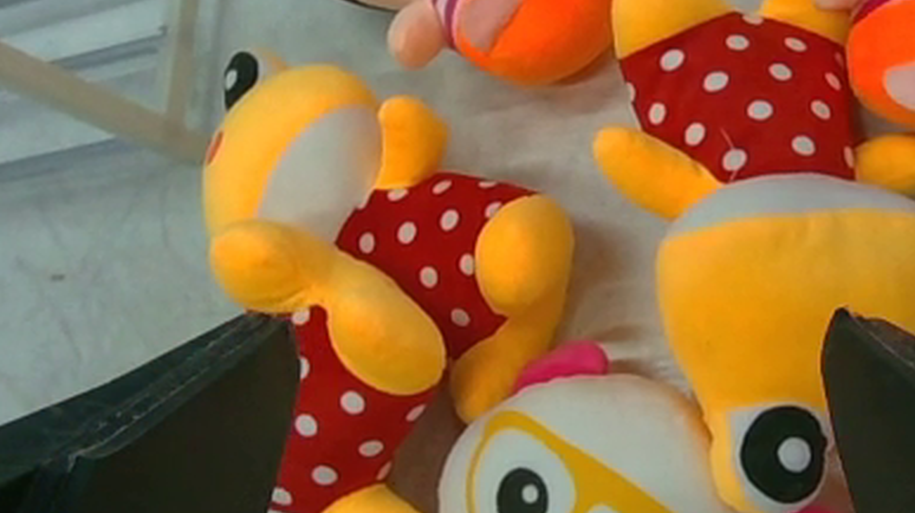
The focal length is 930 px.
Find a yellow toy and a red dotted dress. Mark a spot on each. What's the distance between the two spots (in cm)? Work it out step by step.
Yellow toy: pixel (797, 225), depth ≈ 28.1 cm
Red dotted dress: pixel (745, 91), depth ≈ 32.8 cm
Gap in the image plane ≈ 4.7 cm
Depth gap = 32.8 - 28.1 = 4.7 cm
Distance = √(gap in the image plane² + depth gap²) = √(4.7² + 4.7²) = 6.6 cm
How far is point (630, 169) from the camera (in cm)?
32.4
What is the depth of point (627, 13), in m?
0.343
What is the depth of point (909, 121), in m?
0.325
